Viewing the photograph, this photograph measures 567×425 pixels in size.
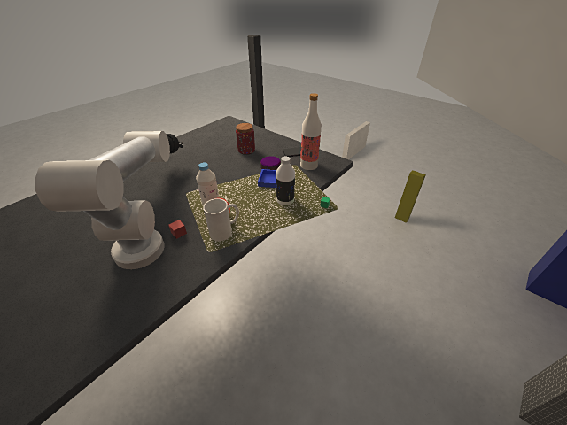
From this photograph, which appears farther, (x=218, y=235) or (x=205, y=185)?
(x=205, y=185)

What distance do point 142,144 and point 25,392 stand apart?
65.9 centimetres

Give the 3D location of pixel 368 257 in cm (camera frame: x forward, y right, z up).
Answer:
(206.1, 61.0, -32.2)

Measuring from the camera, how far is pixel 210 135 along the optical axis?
1465 mm

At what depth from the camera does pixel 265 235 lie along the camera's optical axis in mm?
940

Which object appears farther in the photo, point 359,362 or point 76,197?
point 359,362

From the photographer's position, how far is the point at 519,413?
133.6 cm

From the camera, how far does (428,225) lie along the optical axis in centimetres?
231.6

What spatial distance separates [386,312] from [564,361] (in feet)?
2.52

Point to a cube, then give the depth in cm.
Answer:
(177,228), 89.3 cm

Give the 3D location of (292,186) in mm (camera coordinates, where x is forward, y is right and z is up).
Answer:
(998, 32, 91)

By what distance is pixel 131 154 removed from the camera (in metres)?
0.79

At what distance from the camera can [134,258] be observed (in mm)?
803

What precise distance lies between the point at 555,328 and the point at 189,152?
88.63 inches

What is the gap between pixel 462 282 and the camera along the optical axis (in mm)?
1900

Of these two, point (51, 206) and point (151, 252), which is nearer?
point (51, 206)

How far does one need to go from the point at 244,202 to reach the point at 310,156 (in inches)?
13.56

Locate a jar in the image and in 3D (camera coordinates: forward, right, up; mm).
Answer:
(245,138), at (1261, -166, 326)

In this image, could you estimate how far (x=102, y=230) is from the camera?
738 millimetres

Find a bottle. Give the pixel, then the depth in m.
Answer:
[311, 136], 1.120 m
